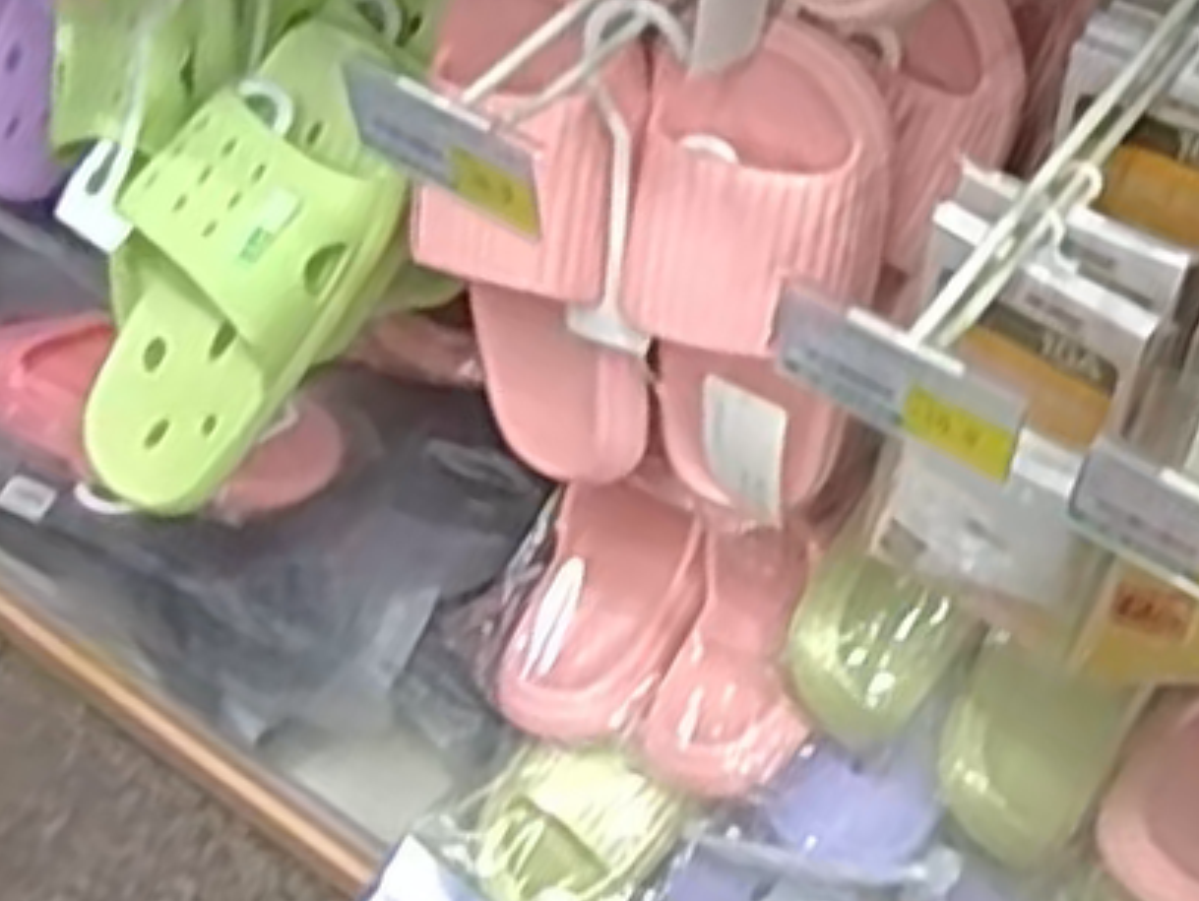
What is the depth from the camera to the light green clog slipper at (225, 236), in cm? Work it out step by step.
Edges: (327, 19), (119, 506)
Physical size across the line of sight ≈ 24.7 cm
Size in the image = √((327 - 119)² + (506 - 19)²) = 530 px
Focal length ≈ 1720 px
Depth = focal length × physical size / size in the image = 1720 × 24.7 / 530 = 80.2 cm
